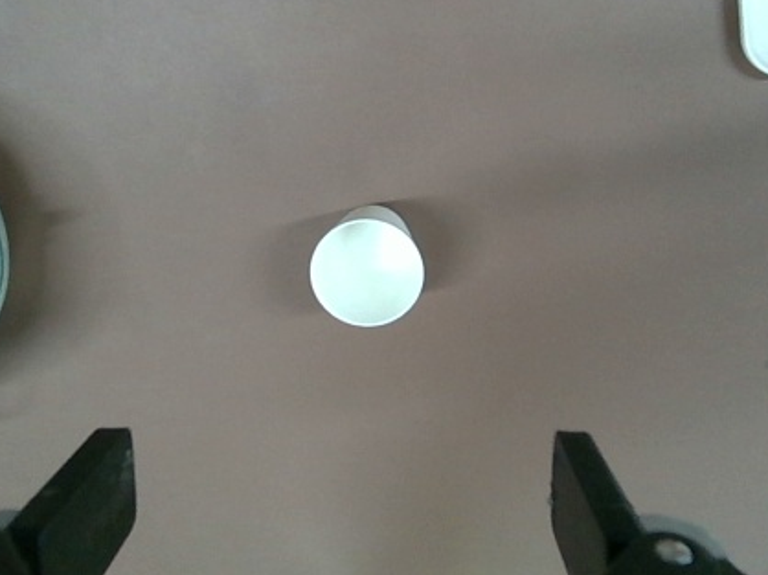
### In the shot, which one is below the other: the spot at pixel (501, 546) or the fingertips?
the spot at pixel (501, 546)

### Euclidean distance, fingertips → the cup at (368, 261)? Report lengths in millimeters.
314 millimeters

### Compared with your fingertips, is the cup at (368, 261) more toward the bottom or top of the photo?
top

